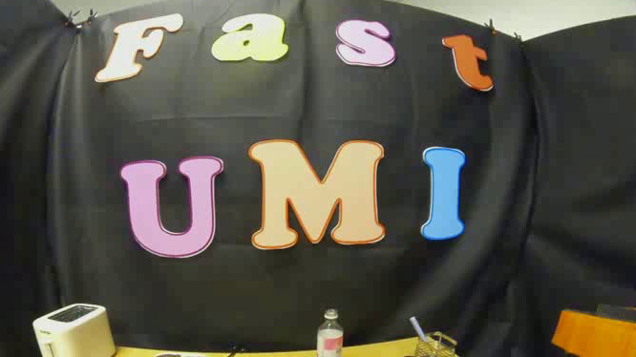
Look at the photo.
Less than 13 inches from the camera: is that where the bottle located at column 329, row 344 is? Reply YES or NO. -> NO
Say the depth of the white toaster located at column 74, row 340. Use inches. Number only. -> 16.0
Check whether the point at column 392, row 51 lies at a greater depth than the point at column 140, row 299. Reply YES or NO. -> YES
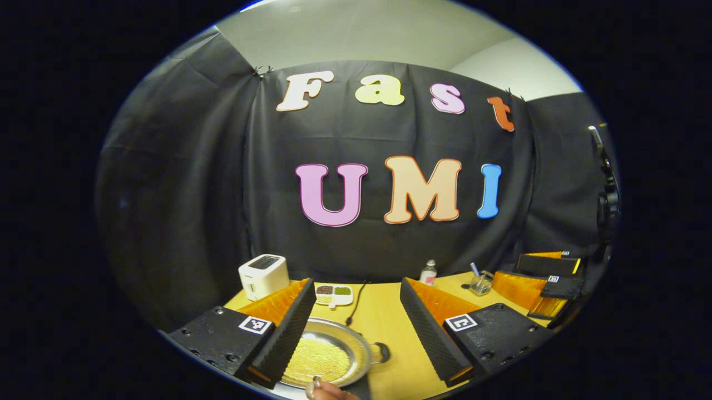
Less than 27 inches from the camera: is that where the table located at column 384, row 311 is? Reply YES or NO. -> YES
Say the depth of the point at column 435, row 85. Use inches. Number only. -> 26.0
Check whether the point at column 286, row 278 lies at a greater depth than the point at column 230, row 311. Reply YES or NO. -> YES
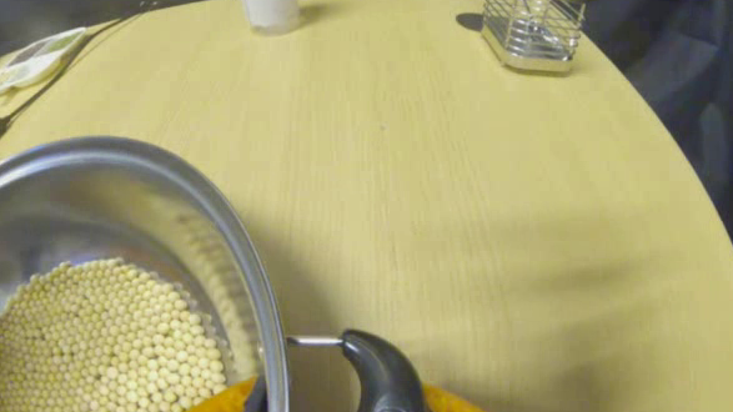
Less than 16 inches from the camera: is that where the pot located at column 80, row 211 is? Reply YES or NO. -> YES
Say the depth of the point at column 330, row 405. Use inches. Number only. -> 6.7
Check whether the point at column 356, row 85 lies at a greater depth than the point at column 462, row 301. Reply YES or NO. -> YES
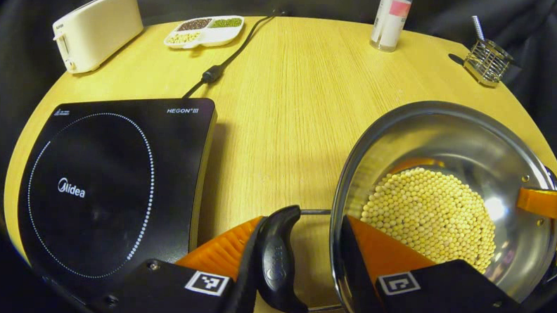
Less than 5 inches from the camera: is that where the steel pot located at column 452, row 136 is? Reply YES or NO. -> NO
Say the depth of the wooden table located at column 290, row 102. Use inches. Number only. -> 11.0
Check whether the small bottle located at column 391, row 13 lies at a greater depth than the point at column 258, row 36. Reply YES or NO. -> NO
